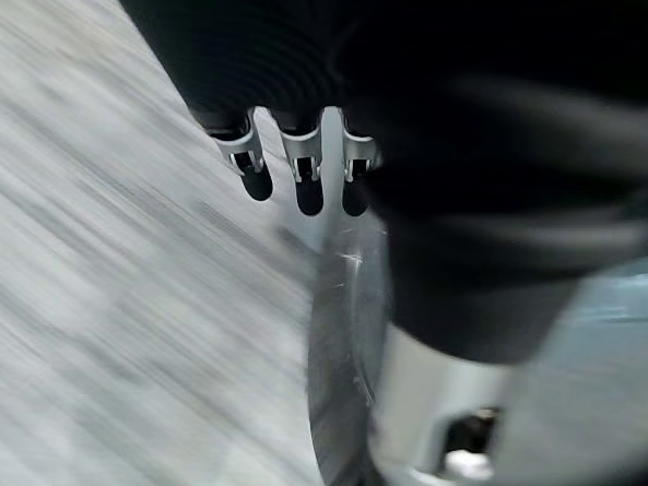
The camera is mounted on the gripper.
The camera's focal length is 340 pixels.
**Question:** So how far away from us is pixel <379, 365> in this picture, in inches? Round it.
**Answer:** Approximately 10 inches

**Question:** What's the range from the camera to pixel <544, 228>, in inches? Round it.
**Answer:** Approximately 4 inches

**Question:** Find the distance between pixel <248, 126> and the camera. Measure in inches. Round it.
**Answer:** Approximately 7 inches

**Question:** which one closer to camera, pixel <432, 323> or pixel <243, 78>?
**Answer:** Pixel <243, 78>

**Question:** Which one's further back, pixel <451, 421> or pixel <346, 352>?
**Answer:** Pixel <346, 352>

